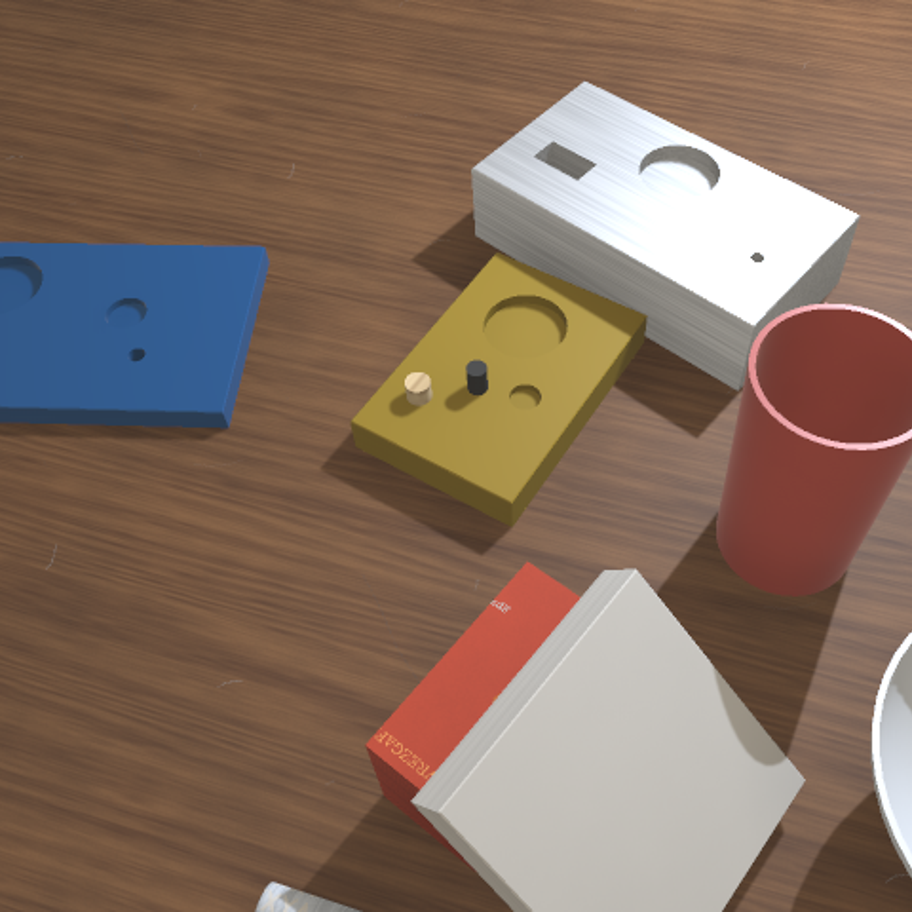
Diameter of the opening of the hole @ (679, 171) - 3.5 centimetres
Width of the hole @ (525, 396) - 1.3 centimetres
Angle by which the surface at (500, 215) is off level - 90 degrees
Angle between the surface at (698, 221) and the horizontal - 0 degrees
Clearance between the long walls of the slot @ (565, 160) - 1.4 centimetres
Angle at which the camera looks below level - 55 degrees
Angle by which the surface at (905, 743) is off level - 51 degrees
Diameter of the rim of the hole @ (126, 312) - 1.8 centimetres
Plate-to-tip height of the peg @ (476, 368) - 1.2 centimetres
